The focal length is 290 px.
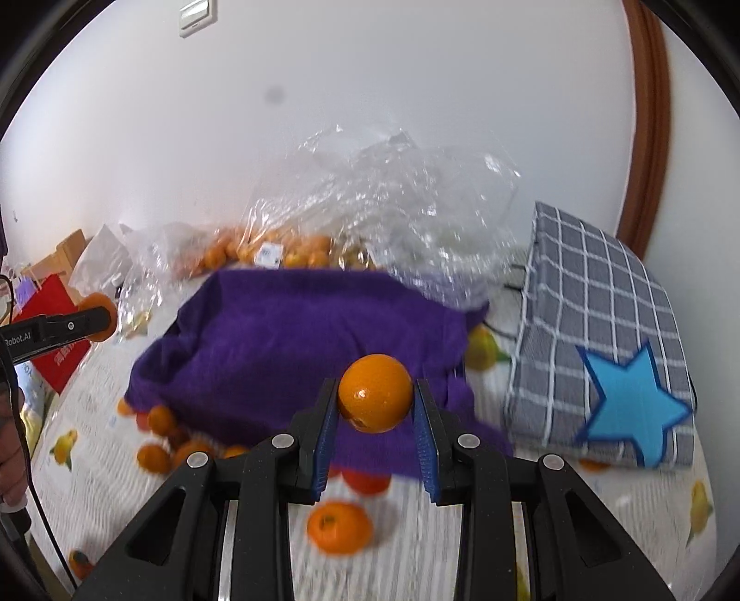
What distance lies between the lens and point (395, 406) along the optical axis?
0.335 ft

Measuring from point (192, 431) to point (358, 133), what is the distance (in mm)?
462

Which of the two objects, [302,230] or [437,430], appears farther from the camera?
[302,230]

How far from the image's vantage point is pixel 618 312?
247 mm

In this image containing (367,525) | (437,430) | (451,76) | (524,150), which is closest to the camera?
(437,430)

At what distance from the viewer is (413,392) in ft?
0.359

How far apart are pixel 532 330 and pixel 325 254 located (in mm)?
296

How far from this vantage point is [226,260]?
1.513 ft

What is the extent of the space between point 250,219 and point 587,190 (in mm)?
602

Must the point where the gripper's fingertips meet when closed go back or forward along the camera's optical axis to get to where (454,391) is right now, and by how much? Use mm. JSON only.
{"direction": "forward", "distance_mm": 85}

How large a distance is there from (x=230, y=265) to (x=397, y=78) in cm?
41.9

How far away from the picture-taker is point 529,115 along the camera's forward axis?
32.1 centimetres

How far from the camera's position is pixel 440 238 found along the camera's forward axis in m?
0.328

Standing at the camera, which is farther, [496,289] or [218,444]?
[496,289]

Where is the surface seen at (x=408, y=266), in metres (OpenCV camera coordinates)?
(0.038, -0.055, 0.325)

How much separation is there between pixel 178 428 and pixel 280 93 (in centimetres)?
49.2

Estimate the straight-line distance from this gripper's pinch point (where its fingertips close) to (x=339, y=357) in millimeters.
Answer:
155

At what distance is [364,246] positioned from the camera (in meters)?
0.373

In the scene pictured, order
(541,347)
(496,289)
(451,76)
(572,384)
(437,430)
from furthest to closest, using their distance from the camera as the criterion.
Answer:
(451,76) → (496,289) → (541,347) → (572,384) → (437,430)

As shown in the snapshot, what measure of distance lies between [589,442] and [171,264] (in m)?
0.573

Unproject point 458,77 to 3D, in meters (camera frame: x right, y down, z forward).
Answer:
(0.125, -0.358, 0.306)

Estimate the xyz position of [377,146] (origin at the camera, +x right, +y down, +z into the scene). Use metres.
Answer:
(0.004, -0.264, 0.391)

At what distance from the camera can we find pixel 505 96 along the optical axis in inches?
12.22

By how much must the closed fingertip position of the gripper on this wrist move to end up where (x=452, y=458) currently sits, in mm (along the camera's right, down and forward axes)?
(20, 3, -59)

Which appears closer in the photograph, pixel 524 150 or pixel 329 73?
pixel 329 73

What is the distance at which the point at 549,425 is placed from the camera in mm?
186

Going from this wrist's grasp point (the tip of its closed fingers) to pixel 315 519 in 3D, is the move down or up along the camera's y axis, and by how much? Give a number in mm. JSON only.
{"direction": "down", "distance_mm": 92}
